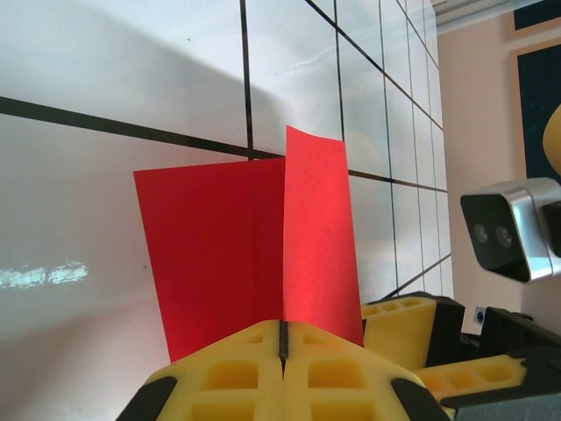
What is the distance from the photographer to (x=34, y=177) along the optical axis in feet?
0.277

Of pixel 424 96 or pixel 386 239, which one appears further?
pixel 424 96

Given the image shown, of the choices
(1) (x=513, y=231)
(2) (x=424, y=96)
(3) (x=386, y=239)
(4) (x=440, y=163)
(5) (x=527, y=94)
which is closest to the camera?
(1) (x=513, y=231)

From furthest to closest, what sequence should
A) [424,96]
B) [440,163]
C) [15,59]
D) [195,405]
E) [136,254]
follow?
[440,163]
[424,96]
[136,254]
[15,59]
[195,405]

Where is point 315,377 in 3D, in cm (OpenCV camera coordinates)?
(0.7, 3.4, 7.0)

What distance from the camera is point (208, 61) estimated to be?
0.135m

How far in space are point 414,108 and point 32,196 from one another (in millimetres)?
409

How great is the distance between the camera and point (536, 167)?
0.553 metres

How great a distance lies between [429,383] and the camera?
0.389 ft

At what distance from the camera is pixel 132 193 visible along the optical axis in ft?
0.347

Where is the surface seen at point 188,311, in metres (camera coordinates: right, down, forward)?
(-0.031, 0.035, 0.120)

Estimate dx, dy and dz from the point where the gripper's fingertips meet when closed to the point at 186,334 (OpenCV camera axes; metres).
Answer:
(-0.033, 0.008, 0.025)

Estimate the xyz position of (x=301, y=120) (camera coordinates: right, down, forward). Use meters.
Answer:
(0.012, -0.051, 0.191)

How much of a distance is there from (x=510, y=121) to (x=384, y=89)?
385 millimetres

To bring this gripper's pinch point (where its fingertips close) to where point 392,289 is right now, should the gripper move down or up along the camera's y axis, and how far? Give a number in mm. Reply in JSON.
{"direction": "down", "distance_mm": 33}

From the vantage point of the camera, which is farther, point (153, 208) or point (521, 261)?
point (521, 261)

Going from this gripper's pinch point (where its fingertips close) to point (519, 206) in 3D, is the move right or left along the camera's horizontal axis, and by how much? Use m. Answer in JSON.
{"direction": "right", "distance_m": 0.096}

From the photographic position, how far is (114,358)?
9.8cm

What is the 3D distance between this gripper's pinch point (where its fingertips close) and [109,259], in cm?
5.4

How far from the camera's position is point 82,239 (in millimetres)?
93

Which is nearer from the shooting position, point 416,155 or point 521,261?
point 521,261

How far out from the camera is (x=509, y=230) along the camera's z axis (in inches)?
5.65

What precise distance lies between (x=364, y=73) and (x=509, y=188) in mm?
169

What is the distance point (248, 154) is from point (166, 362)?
8.8cm

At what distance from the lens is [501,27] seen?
1.918ft

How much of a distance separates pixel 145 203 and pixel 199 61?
0.197ft

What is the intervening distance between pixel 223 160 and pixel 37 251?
0.073 metres
